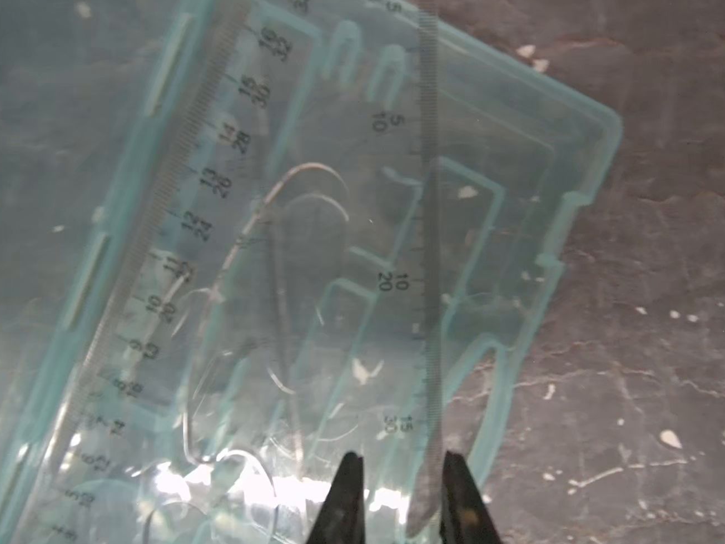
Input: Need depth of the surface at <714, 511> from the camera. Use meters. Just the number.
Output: 0.14
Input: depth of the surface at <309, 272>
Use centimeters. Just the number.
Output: 14
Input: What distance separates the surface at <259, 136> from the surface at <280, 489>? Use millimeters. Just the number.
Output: 125
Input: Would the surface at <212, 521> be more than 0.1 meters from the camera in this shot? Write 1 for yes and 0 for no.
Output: 1
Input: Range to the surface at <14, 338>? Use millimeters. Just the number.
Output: 157
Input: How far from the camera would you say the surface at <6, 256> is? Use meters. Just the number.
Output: 0.15
